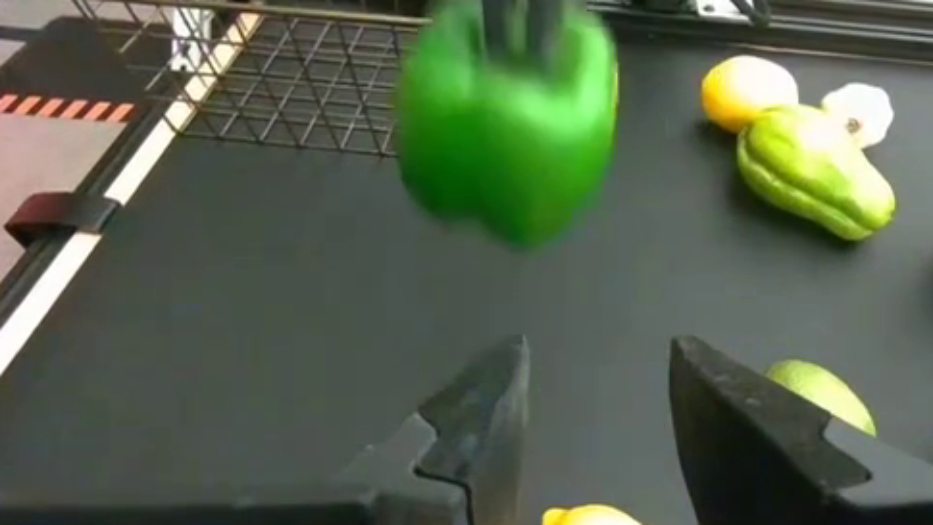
To touch the bright green pepper at (504, 118), the robot must shift its gripper 2.2 centimeters left, 2.9 centimeters up and 8.9 centimeters forward.
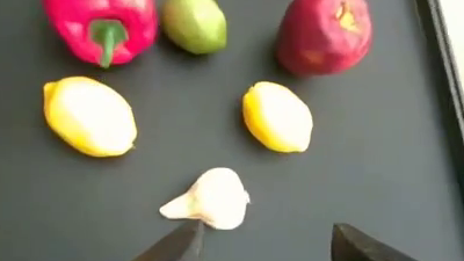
To touch the lime, the robot must shift its gripper 4.5 centimeters left, 6.5 centimeters up and 22.7 centimeters forward.
